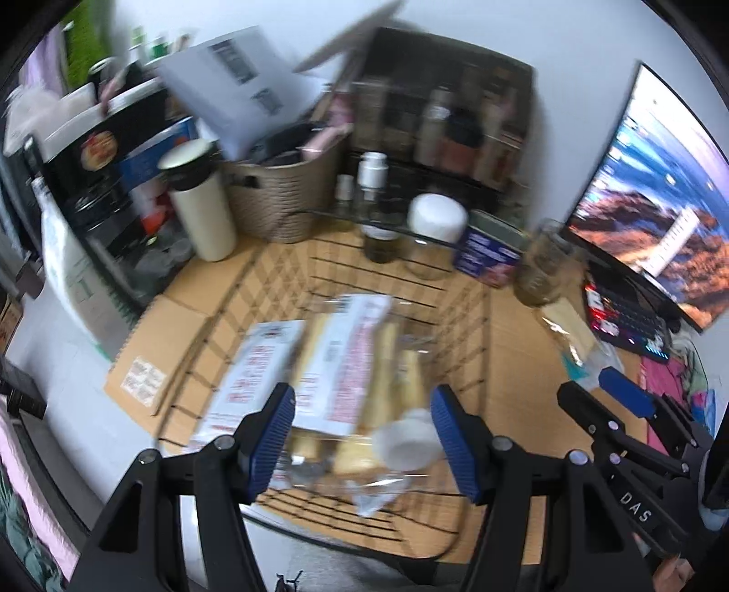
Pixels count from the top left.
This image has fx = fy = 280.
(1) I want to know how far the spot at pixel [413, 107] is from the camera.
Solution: 297 millimetres
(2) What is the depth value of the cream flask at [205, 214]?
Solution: 297 millimetres
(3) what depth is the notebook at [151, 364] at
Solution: 260 millimetres
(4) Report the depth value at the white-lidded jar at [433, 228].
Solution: 305 millimetres
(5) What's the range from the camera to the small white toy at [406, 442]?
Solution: 157 millimetres
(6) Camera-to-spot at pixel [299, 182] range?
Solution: 310 millimetres
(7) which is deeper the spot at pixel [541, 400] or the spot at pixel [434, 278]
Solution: the spot at pixel [434, 278]
